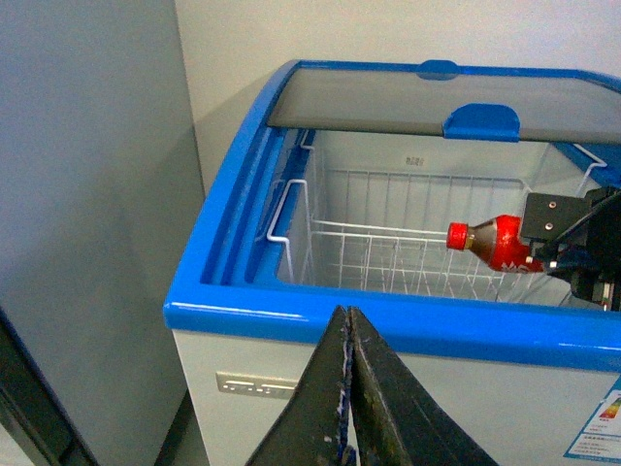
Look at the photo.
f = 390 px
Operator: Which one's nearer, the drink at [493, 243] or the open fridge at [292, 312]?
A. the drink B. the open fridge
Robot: B.
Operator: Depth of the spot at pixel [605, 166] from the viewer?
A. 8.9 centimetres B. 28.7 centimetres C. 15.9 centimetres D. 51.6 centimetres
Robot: D.
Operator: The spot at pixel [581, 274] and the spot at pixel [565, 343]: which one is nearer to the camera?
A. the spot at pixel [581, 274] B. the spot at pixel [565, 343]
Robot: B.
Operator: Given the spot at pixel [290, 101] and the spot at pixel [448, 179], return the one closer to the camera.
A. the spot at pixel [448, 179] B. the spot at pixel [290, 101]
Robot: B.
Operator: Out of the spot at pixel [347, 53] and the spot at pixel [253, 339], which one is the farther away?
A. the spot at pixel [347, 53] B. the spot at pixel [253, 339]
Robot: A.
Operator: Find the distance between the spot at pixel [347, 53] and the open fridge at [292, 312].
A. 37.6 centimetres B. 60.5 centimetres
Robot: B.
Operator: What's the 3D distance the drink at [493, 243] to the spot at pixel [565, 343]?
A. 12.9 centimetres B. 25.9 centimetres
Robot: A.
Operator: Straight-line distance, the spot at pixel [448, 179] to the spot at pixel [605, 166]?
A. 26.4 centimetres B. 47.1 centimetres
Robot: A.
